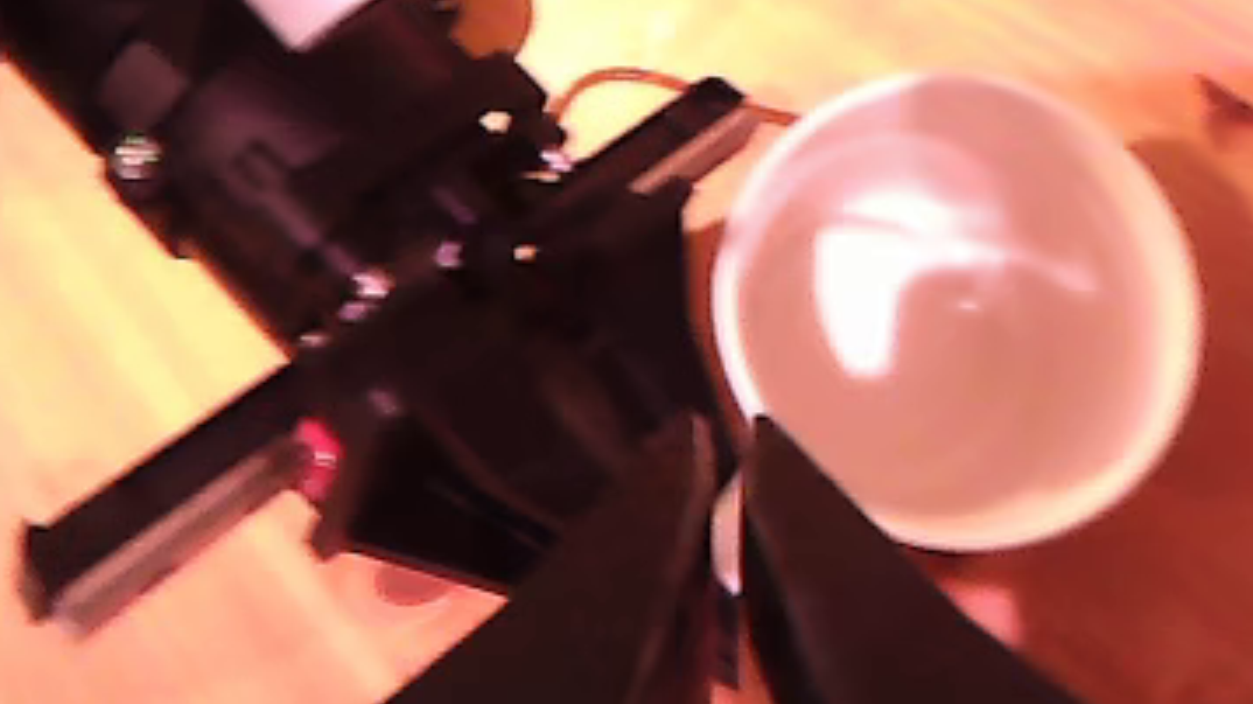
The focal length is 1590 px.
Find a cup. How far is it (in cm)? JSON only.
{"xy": [960, 299], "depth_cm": 29.6}
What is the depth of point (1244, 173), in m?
0.35
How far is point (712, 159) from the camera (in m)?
0.33
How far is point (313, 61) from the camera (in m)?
0.28
